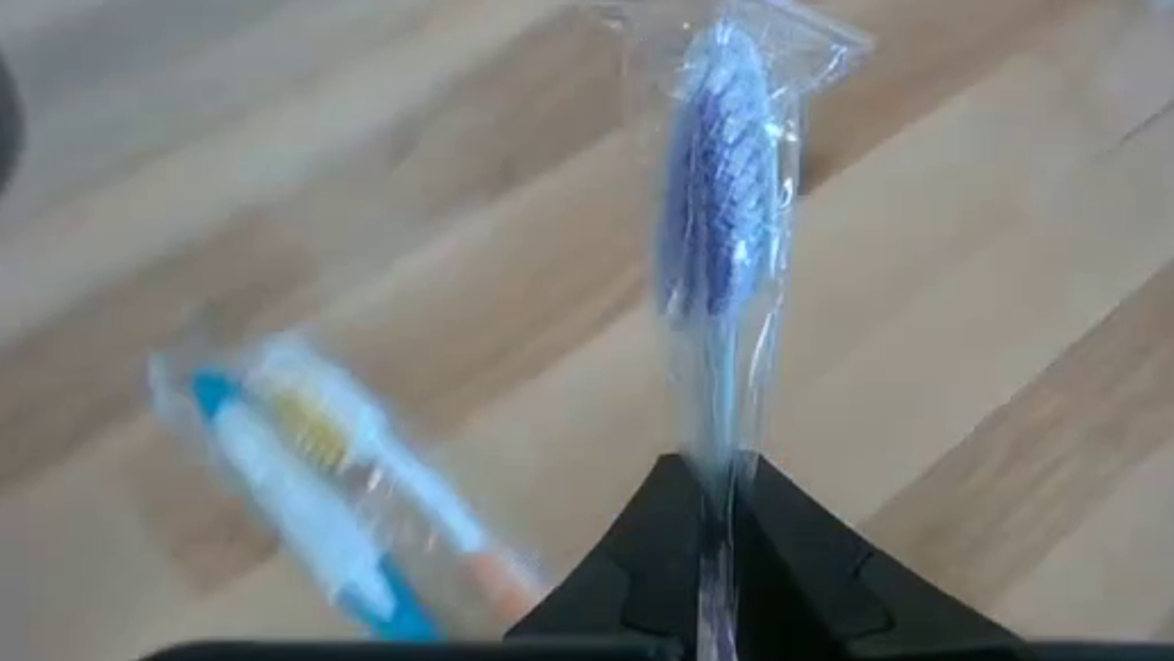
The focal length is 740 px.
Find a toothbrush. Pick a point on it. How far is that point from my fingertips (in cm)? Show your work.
Where the fingertips would meet: at (720, 476), depth ~ 11.0 cm
Toothbrush: at (316, 523), depth ~ 17.0 cm
Forward = object depth - fingertip depth = 17.0 - 11.0 = 6.0 cm
Right of the fingertips ~ -8.8 cm
Down from the fingertips ~ 2.2 cm
Straight-line distance = sqrt(forward**2 + right**2 + down**2) = sqrt(6.0**2 + (-8.8)**2 + 2.2**2) = 10.9 cm
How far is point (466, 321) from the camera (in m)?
0.18
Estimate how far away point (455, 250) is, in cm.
18.5
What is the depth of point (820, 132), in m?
0.21
